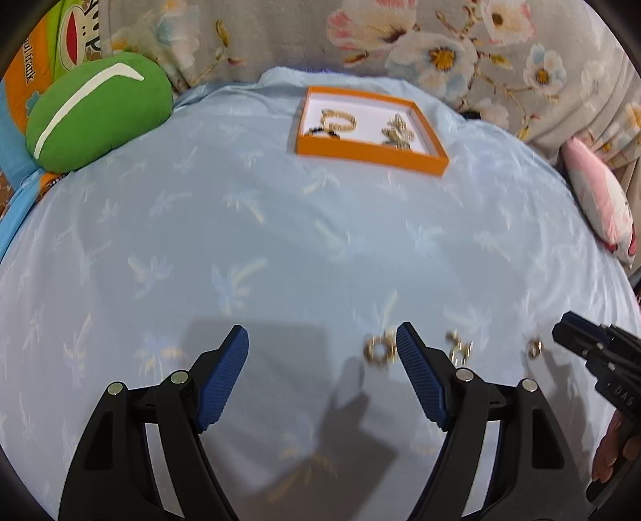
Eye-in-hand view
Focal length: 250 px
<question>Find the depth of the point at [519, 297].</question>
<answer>I'd estimate 18.6 centimetres.</answer>
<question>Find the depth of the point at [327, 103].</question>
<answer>I'd estimate 39.4 centimetres.</answer>
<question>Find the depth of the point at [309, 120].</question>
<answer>I'd estimate 35.0 centimetres.</answer>
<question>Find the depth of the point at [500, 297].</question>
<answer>I'd estimate 18.3 centimetres.</answer>
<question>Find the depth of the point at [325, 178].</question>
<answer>I'd estimate 26.3 centimetres.</answer>
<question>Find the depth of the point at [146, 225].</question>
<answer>I'd estimate 19.5 centimetres.</answer>
